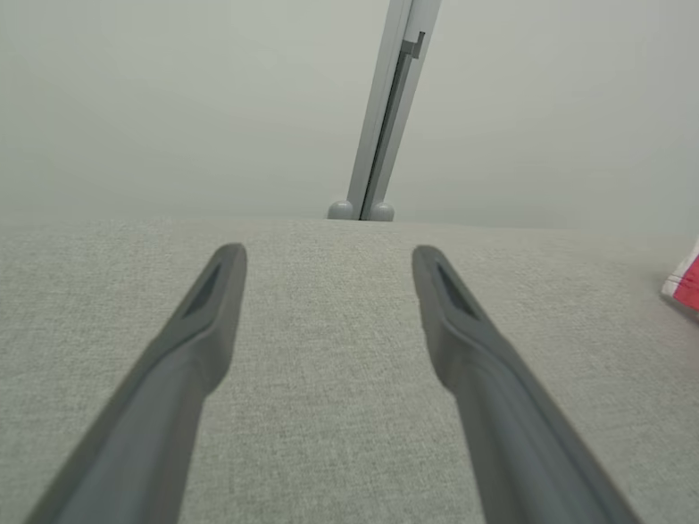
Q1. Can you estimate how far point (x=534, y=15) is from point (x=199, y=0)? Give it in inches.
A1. Close to 18.0 inches.

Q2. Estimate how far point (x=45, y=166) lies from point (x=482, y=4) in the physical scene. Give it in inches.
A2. Estimated: 24.8 inches.

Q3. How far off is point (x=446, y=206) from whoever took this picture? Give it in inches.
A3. 29.9 inches or so.

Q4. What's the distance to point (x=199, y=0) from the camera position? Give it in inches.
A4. Depth: 19.5 inches.

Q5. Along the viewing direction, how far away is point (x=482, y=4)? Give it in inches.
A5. It's roughly 22.6 inches from the lens.

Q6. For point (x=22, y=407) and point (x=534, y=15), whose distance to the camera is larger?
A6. I'd go with point (x=534, y=15).

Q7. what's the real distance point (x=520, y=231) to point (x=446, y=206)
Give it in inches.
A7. Roughly 13.3 inches in a straight line.

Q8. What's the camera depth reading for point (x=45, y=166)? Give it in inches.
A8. I'd estimate 22.2 inches.

